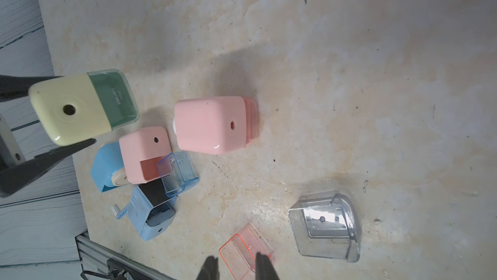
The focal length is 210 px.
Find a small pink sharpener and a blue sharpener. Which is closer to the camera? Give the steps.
Small pink sharpener: at (216, 124), depth ≈ 19.7 cm
Blue sharpener: at (150, 210), depth ≈ 35.6 cm
Compare the depths: 19.7 < 35.6
Closer to the camera: small pink sharpener
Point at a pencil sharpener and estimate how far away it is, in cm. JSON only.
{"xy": [85, 105], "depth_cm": 18.5}
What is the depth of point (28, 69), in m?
0.576
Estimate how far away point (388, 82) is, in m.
0.182
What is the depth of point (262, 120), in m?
0.254
